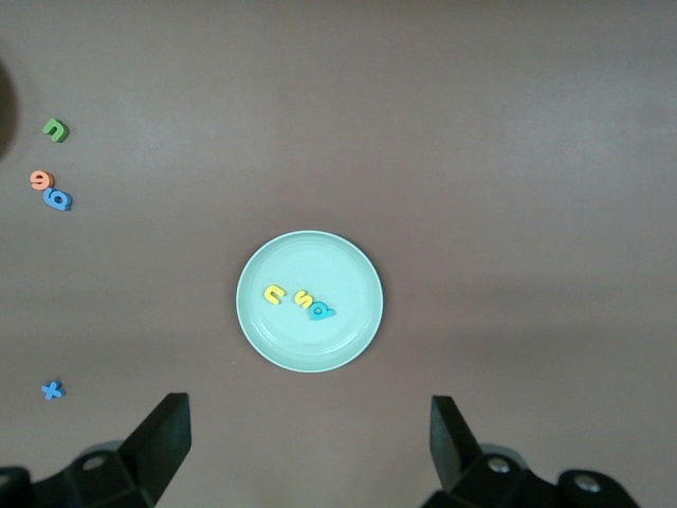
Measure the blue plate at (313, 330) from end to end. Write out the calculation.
True size ~ 19.9 cm
Endpoints: (236, 301), (382, 301)
Apparent size = 382 - 236 = 146 px
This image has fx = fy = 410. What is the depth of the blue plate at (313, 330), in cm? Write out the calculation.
Depth = focal length * true size / apparent size = 410 * 19.9 / 146 = 55.9 cm
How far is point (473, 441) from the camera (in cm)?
11.7
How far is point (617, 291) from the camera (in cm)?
57.4
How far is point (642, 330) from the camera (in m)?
0.583
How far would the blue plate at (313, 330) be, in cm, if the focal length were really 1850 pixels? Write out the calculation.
Depth = focal length * true size / apparent size = 1850 * 19.9 / 146 = 252.2 cm
